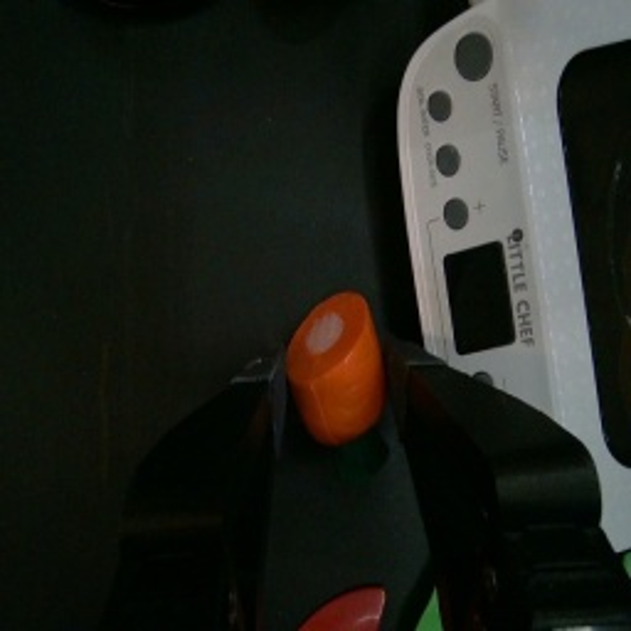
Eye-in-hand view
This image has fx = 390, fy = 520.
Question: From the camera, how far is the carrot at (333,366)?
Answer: Maybe 13.1 centimetres.

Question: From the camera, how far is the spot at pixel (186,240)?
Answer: Maybe 15.7 centimetres.

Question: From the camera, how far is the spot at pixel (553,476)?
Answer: Maybe 7.1 centimetres.

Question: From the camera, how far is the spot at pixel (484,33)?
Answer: Maybe 13.6 centimetres.

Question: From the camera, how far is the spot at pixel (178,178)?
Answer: Maybe 15.7 centimetres.

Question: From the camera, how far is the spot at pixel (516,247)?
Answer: Maybe 13.7 centimetres.

